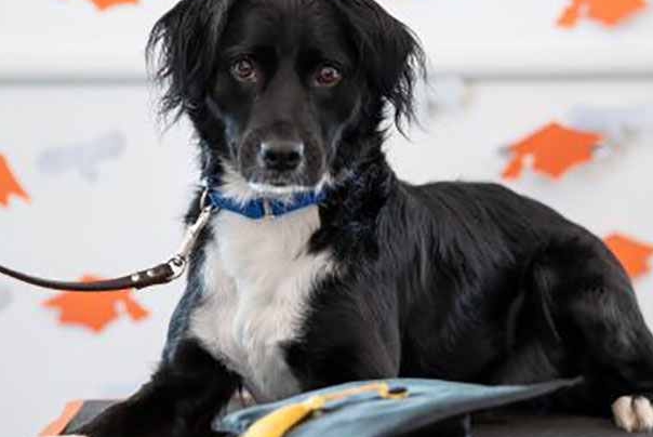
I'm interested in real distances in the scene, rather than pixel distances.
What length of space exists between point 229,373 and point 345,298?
0.23 metres

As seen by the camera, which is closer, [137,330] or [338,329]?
[338,329]

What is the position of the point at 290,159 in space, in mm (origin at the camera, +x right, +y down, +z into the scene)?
(-51, -83, 1672)

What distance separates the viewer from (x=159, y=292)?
301 cm

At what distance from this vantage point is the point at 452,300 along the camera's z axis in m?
2.03

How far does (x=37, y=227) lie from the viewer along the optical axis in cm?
298

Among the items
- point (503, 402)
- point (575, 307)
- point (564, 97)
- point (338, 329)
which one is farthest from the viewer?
point (564, 97)

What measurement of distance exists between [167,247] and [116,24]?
57 cm

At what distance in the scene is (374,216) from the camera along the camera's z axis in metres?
1.86

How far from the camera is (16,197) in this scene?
2.98 m

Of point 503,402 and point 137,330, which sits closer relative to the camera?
point 503,402

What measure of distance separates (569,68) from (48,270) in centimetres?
139

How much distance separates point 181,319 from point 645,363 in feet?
2.70

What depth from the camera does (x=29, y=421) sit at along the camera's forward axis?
3022 millimetres

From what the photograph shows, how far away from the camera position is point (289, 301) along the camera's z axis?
1.77m

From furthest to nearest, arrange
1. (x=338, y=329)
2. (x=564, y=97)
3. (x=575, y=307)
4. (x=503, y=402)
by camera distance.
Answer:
(x=564, y=97) → (x=575, y=307) → (x=338, y=329) → (x=503, y=402)

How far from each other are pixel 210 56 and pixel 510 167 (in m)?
1.29

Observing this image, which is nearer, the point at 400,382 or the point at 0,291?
the point at 400,382

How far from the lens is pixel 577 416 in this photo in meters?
2.14

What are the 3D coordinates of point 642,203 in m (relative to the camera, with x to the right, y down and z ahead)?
(0.79, -0.04, 2.92)

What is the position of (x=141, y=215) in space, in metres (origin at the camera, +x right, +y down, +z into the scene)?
(-0.47, -0.01, 2.98)

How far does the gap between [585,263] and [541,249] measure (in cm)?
9

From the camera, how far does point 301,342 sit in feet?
5.75
